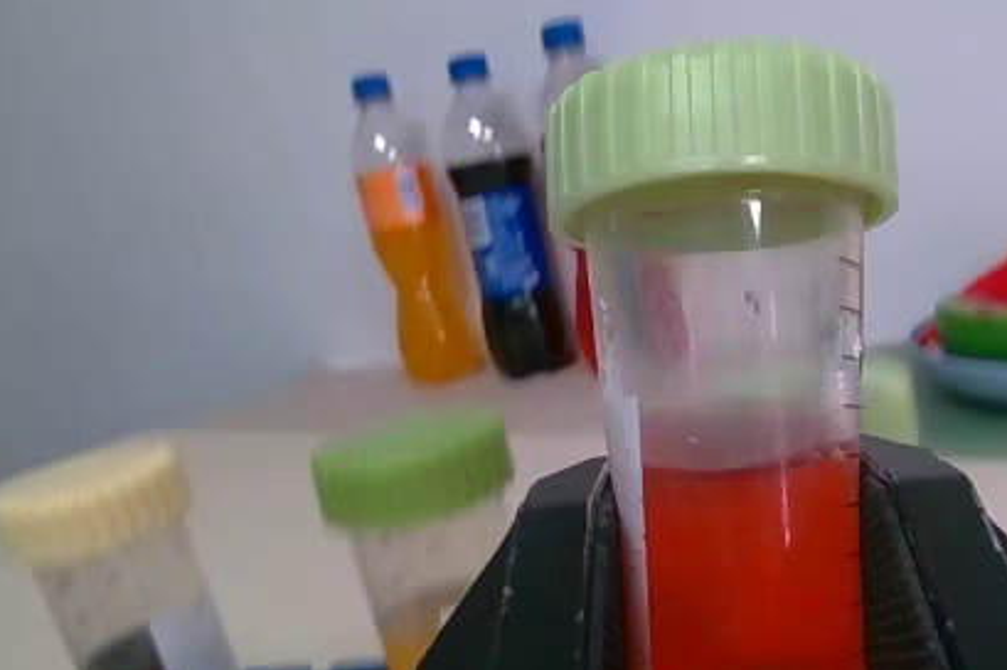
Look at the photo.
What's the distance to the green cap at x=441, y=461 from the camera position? approx. 16.6 centimetres
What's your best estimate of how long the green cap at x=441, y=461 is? approx. 3.4 centimetres
